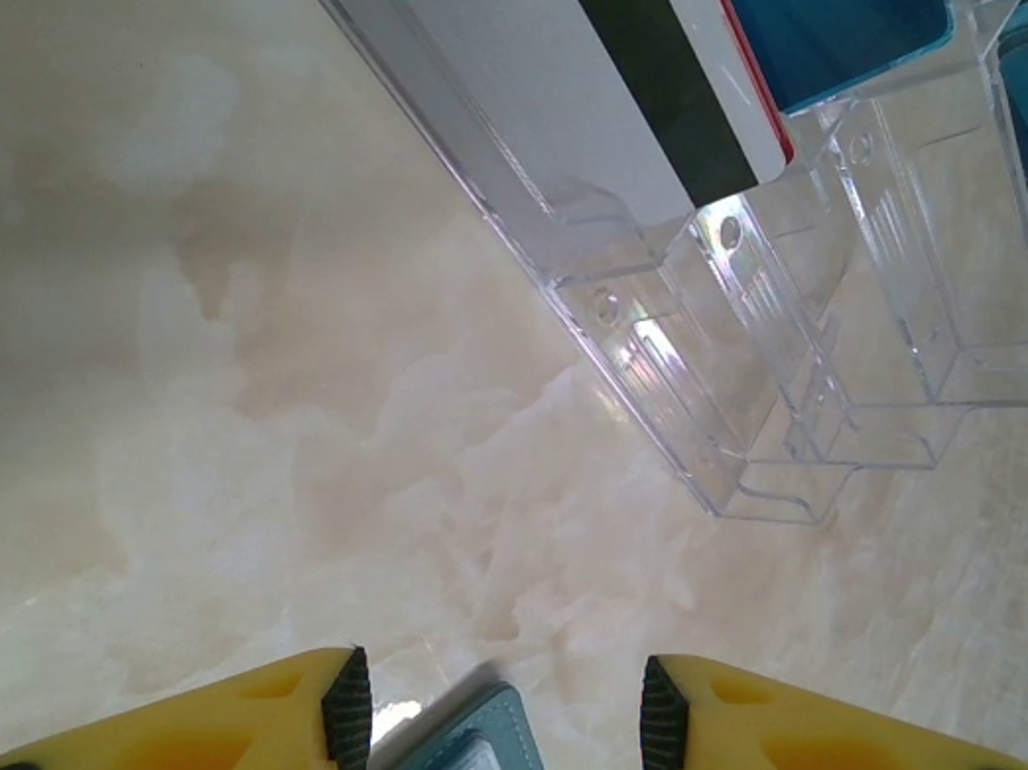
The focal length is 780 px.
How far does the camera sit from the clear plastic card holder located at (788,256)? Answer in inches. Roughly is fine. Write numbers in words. Ten inches.
